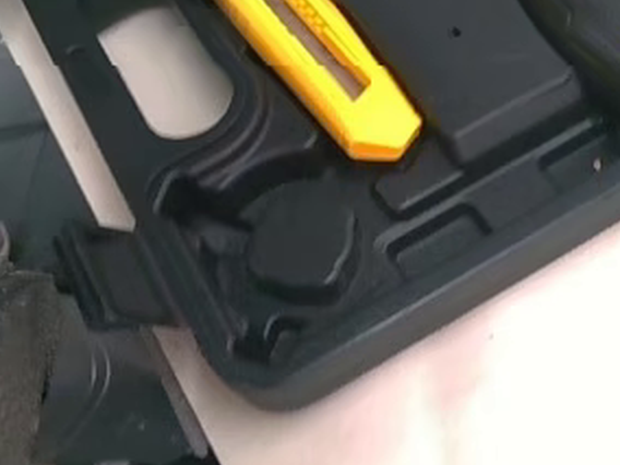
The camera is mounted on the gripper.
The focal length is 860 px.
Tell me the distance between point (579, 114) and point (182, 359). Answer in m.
0.126 m
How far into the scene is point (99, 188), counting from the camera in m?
0.265 m
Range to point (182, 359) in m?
0.234 m
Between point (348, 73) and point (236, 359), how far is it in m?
0.091 m
